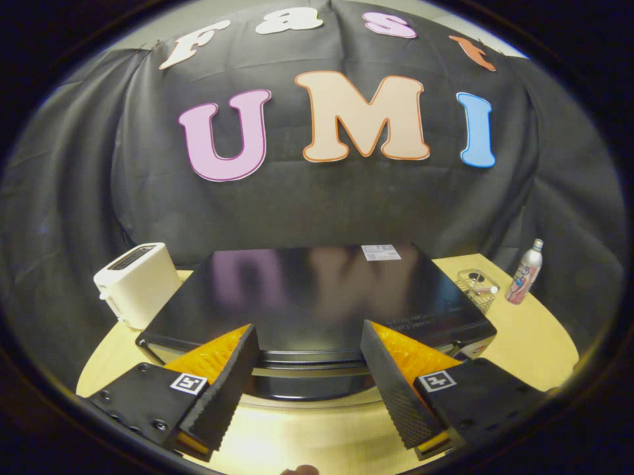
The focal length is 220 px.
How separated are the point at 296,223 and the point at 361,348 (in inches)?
20.23

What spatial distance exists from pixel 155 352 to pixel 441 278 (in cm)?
30.7

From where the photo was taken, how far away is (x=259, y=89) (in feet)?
1.450

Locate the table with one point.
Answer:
(522, 336)

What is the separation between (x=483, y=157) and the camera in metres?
0.504

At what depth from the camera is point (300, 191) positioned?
0.579 meters

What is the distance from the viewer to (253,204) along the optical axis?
0.597 meters

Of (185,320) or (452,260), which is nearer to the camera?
(185,320)

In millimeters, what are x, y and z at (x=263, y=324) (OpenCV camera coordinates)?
(-45, 83, 162)

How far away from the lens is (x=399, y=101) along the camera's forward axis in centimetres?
44.6

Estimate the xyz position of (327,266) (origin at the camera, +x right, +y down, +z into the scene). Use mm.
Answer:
(13, 40, 253)

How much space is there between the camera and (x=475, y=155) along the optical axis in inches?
19.86

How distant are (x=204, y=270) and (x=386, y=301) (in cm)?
22.1

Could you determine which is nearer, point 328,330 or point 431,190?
point 328,330

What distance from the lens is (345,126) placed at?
1.603ft

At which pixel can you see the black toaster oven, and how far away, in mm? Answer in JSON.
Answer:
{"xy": [311, 290], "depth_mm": 210}

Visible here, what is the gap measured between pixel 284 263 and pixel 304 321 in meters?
0.111

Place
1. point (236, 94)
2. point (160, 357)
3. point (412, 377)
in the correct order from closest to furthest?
point (412, 377)
point (160, 357)
point (236, 94)

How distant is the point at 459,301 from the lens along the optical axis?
0.556 ft
